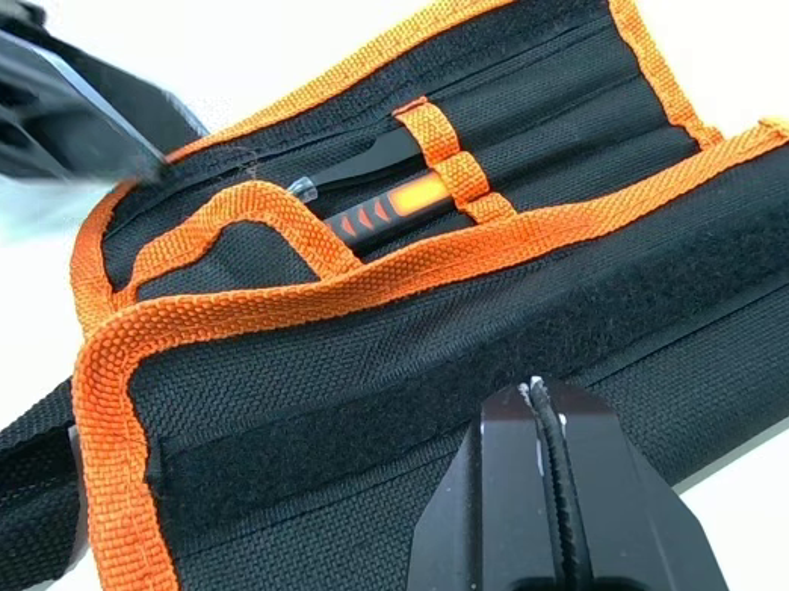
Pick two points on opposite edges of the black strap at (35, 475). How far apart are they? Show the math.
Physical span ≈ 3.0 cm
Edges: (35, 405), (35, 582)
Apparent span = 582 - 405 = 177 px
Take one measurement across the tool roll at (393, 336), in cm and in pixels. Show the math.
Physical span ≈ 16.1 cm
Edges: (89, 512), (765, 123)
Apparent span = sqrt((765 - 89)^2 + (512 - 123)^2) = 780 px
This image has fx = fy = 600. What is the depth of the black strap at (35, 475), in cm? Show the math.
Depth = focal length * physical span / apparent span = 600 * 3.0 / 177 = 10.2 cm
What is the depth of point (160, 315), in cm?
10.4
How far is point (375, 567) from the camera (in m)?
0.091
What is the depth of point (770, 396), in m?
0.107
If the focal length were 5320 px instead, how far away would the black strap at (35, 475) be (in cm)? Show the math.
Depth = focal length * physical span / apparent span = 5320 * 3.0 / 177 = 90.2 cm
